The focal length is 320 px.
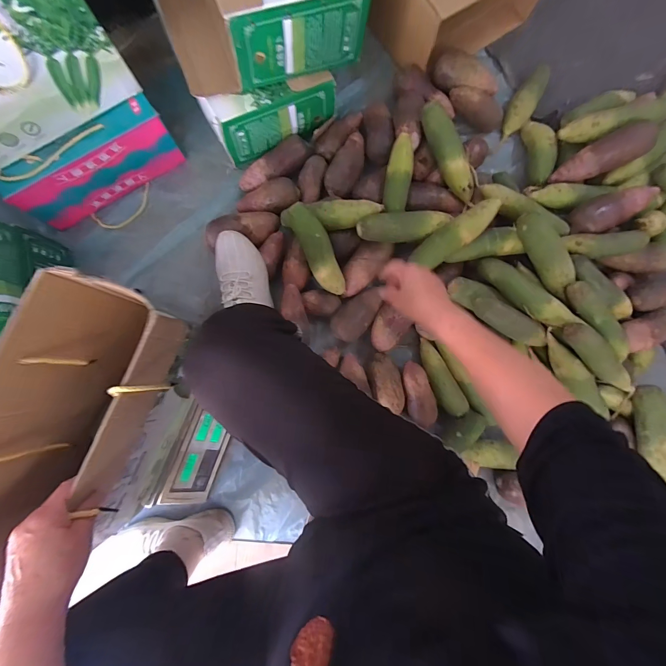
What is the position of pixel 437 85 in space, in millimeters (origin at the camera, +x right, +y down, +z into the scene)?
(265, -627, 812)

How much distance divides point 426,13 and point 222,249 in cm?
64.8

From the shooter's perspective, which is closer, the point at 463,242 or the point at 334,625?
the point at 334,625

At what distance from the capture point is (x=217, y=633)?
15.73 inches

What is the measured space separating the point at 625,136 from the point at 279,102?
73.0 centimetres

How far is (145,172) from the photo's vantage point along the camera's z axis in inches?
29.38

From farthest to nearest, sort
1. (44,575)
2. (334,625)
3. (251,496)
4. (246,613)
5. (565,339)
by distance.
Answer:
(251,496) → (565,339) → (246,613) → (44,575) → (334,625)

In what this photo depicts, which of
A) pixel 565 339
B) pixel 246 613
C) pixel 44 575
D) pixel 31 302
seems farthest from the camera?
pixel 565 339

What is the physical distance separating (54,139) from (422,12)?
79.0 cm

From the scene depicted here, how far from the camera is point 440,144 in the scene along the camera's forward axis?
2.274ft

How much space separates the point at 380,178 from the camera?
0.71 metres

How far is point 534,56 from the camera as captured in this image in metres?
0.84

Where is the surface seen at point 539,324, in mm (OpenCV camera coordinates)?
(418, -16, 650)

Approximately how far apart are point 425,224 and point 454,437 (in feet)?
1.47

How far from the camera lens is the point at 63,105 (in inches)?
23.13

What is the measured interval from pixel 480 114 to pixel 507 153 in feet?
0.39

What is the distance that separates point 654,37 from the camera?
86.3cm

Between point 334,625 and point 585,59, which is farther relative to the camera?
point 585,59

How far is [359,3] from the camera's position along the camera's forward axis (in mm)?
575

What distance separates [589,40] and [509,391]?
3.970 ft

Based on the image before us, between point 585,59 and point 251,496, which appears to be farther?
point 585,59

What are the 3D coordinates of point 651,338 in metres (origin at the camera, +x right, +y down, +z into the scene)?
(0.646, 0.011, 0.651)

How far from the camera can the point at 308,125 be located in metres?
0.74
